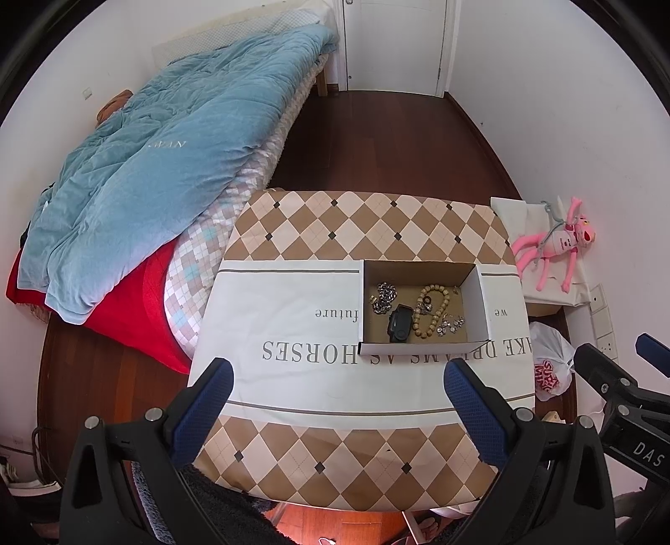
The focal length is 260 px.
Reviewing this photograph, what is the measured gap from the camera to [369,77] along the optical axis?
64.69 inches

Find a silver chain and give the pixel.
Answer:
(383, 296)

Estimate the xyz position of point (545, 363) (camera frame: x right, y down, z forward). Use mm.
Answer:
(650, 244, 577)

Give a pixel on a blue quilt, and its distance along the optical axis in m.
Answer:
(159, 168), 0.366 m

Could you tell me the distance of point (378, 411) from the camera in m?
0.325

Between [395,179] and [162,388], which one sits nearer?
[162,388]

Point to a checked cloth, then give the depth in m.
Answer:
[335,227], 0.474 m

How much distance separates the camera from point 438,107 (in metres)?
1.619

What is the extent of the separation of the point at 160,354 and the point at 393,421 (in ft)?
1.809

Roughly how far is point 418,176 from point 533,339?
0.943m

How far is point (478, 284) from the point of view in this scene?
13.21 inches

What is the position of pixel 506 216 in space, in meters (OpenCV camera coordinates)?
(0.629, -0.254, 0.779)

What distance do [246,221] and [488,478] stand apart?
0.641 m

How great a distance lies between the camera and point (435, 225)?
0.467m

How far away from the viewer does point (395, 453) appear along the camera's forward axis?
0.965 feet

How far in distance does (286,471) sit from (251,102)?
77.9 centimetres

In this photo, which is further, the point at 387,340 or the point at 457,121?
the point at 457,121

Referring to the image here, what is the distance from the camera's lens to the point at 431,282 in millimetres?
395

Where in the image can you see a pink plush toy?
(557,243)

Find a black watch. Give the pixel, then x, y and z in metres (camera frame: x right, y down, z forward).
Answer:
(399, 323), at (0.082, 0.051, 0.329)

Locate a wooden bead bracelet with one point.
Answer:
(431, 310)

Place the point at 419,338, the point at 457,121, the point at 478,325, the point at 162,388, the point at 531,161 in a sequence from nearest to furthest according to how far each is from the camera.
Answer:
the point at 478,325 < the point at 419,338 < the point at 162,388 < the point at 531,161 < the point at 457,121

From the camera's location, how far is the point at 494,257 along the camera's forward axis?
0.429 m
